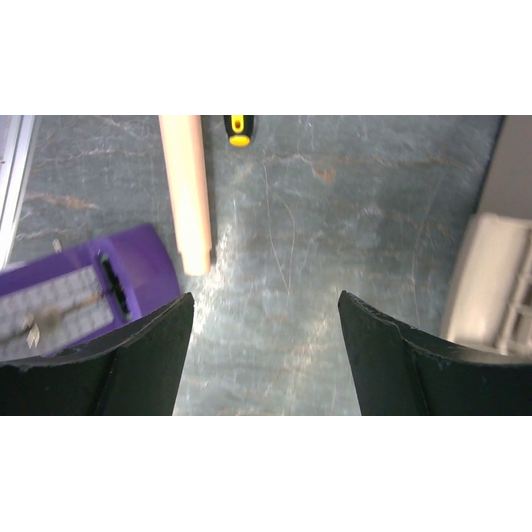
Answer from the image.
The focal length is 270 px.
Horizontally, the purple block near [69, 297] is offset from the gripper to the left.
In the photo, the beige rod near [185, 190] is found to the left of the gripper.
